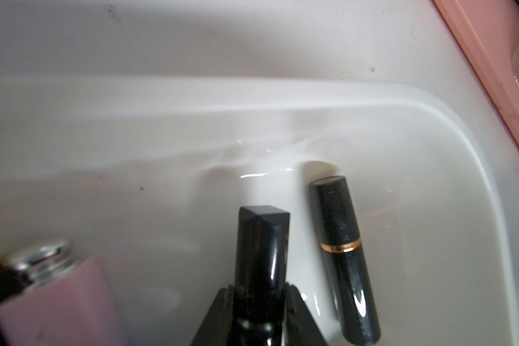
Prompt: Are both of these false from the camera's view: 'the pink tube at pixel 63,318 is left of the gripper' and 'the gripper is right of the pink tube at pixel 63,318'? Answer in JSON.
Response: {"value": "no"}

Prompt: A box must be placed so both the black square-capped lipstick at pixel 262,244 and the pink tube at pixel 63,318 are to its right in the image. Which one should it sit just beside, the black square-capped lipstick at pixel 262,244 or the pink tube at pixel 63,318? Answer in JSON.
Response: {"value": "the pink tube"}

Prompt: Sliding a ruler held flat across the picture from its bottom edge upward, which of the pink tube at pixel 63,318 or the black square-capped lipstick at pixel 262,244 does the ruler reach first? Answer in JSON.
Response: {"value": "the pink tube"}

